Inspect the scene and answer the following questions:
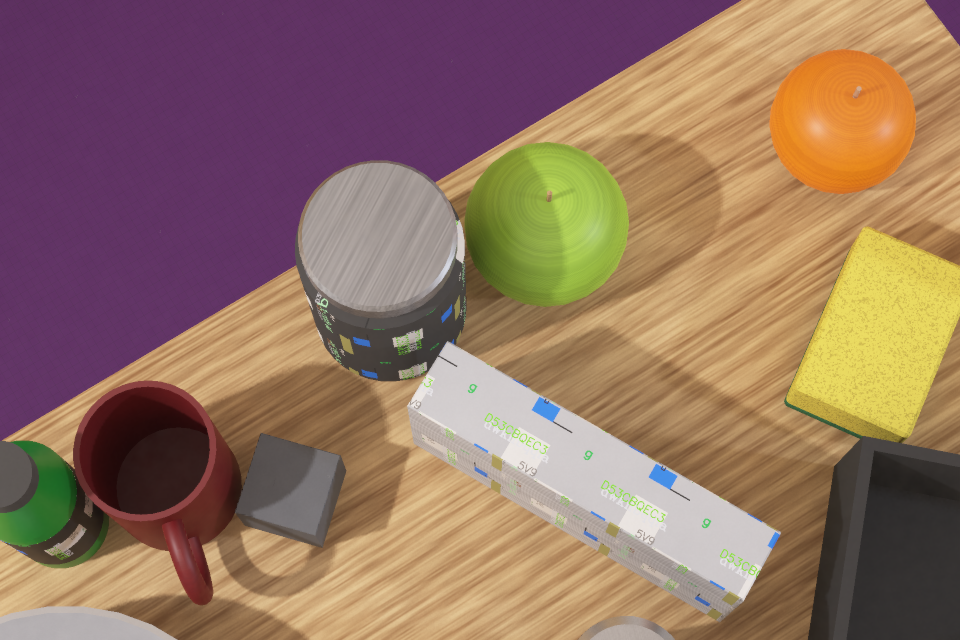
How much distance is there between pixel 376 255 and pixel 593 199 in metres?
0.126

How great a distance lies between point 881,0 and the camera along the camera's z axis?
3.325 ft

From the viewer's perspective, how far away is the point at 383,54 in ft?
6.655

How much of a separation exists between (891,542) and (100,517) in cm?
39.6

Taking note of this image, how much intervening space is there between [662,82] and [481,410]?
0.791 ft

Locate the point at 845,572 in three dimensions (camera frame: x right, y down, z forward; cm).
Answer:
(16.9, 11.7, 85.4)

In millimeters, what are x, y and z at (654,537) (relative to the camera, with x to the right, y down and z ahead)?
(80, 100, 846)

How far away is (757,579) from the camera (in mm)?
929

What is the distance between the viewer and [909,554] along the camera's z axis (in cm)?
92.9

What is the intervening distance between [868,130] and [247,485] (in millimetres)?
355

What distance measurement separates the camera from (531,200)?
2.959ft

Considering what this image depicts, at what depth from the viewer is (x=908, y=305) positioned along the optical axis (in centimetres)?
92.7

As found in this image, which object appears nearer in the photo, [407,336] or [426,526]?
[407,336]

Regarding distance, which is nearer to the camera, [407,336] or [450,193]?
[407,336]

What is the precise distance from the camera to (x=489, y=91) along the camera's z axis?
2017 mm

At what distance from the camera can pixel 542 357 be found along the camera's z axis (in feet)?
3.148

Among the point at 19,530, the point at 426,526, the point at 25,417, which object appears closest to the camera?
the point at 19,530

